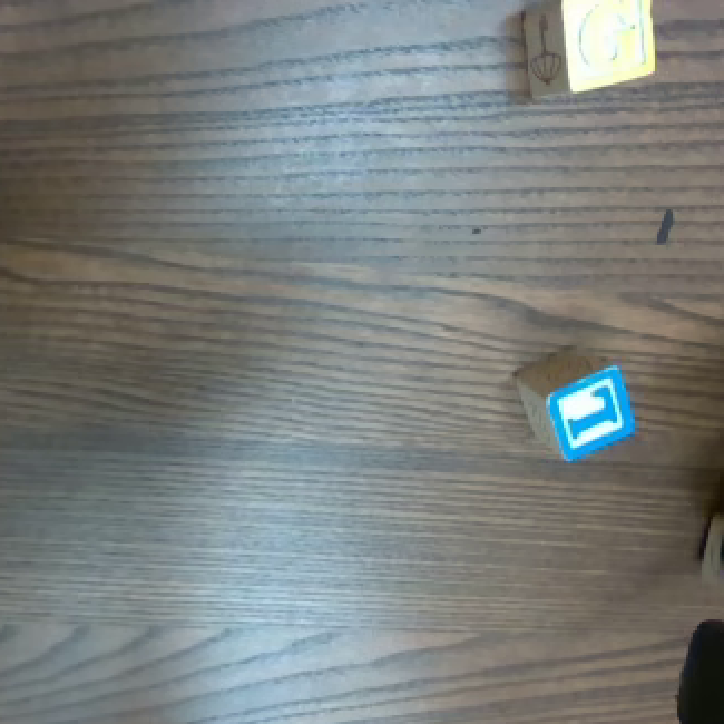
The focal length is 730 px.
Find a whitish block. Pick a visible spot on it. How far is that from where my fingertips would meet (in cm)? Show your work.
Where the fingertips would meet: at (287, 659), depth ≈ 9.5 cm
Whitish block: at (591, 47), depth ≈ 23.3 cm
Forward = object depth - fingertip depth = 23.3 - 9.5 = 13.8 cm
Right of the fingertips ≈ 9.7 cm
Down from the fingertips ≈ -14.9 cm
Distance = √(forward² + right² + down²) = √(13.8² + 9.7² + (-14.9)²) = 22.5 cm
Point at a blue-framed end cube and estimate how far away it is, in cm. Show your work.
Pixel: (591, 411)
Edge pixels: (556, 429), (629, 398)
Apparent size = √((629 - 556)² + (429 - 398)²) = 79 px
Actual size ≈ 3.1 cm
Distance = focal length · actual size / apparent size = 730 · 3.1 / 79 = 28.6 cm
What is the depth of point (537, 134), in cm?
27.0
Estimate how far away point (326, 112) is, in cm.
25.9
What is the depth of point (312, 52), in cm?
25.3
